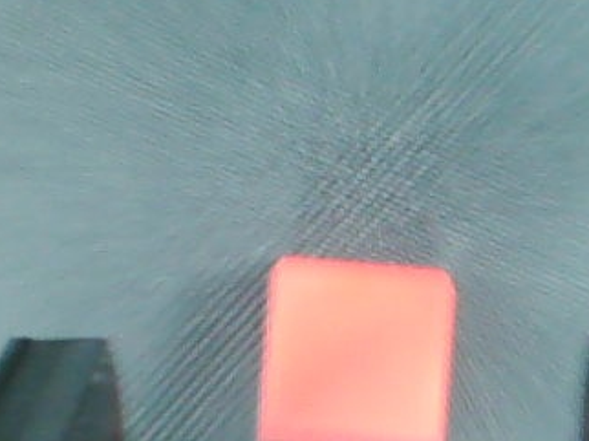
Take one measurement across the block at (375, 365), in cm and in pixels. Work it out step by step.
Real span ≈ 3.9 cm
Opposite edges: (262, 356), (452, 372)
Span in pixels = √((452 − 262)² + (372 − 356)²) = 191 px
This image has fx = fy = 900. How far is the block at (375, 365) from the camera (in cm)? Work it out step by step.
Distance from the camera = focal length × real span / span in pixels = 900 × 3.9 / 191 = 18.4 cm
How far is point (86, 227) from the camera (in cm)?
21.7
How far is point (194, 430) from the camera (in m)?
0.21
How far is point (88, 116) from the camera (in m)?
0.22
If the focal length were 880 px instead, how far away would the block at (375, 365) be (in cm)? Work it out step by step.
Distance from the camera = focal length × real span / span in pixels = 880 × 3.9 / 191 = 18.0 cm
